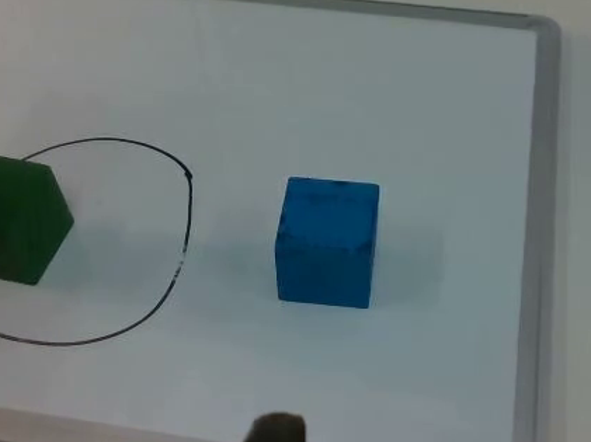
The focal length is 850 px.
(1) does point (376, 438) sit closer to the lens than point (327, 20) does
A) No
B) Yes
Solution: B)
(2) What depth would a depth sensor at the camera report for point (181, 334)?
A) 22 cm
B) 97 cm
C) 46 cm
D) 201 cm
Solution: C)
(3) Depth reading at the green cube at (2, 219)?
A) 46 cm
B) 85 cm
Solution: A)
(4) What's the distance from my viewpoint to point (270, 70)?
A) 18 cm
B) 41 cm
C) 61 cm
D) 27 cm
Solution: C)
